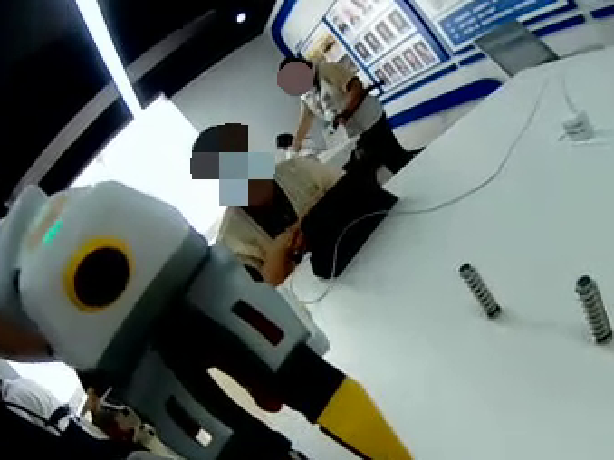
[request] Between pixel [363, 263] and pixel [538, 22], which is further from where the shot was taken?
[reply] pixel [538, 22]
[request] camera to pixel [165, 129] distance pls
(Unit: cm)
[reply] about 430.4 centimeters
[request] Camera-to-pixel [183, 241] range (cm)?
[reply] about 14.5 centimeters
